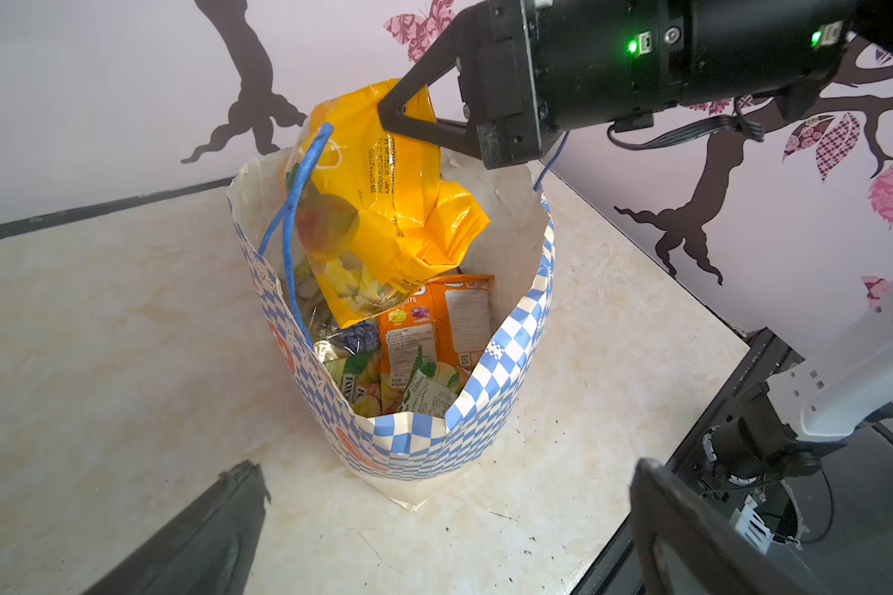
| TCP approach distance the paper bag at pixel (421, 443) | 91 millimeters |
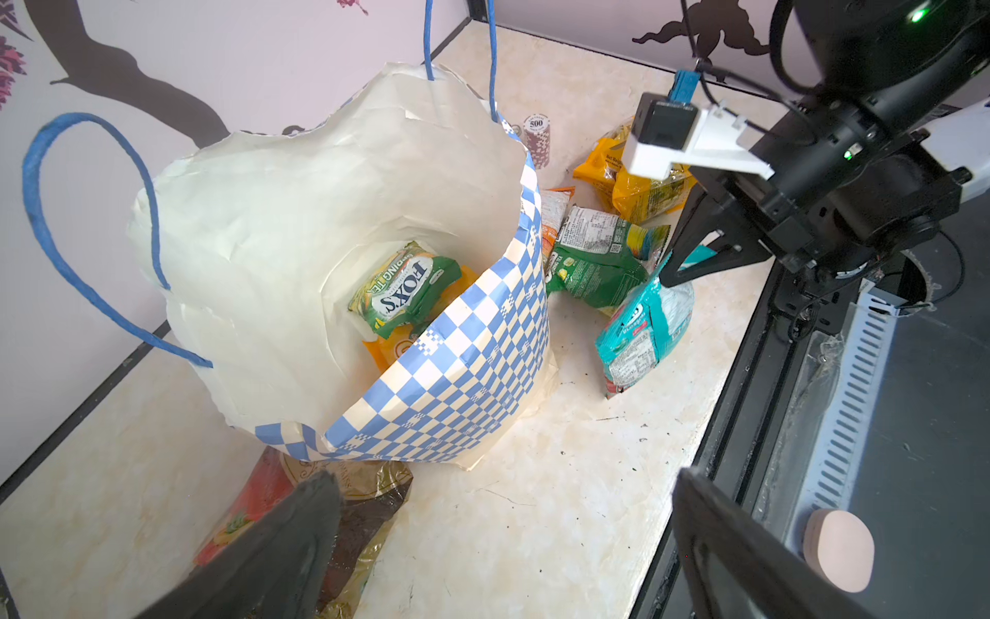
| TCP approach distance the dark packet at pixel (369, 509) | 153 millimeters |
